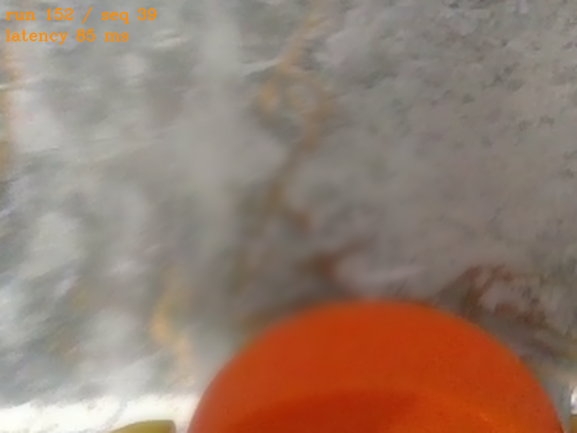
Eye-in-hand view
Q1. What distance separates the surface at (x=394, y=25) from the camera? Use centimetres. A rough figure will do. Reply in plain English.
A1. Approximately 9 cm.

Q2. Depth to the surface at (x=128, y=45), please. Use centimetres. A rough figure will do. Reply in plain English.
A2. The depth is 10 cm.

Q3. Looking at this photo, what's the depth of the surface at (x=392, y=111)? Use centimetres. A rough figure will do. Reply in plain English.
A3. I'd say 10 cm.

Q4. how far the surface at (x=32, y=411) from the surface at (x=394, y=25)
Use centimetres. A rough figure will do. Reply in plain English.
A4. Around 8 cm, point to point.

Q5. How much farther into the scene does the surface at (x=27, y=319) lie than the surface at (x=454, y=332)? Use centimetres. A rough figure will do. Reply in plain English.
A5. I'd say 3 cm.

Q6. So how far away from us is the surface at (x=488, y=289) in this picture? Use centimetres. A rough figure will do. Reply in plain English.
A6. 10 cm.

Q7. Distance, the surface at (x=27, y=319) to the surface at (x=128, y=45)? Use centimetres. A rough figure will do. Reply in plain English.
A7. My estimate is 5 cm.

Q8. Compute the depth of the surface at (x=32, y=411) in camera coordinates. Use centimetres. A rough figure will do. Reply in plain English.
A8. Looks like 12 cm.

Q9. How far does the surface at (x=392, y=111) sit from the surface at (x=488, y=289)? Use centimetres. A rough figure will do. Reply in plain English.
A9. I'd say 3 cm.

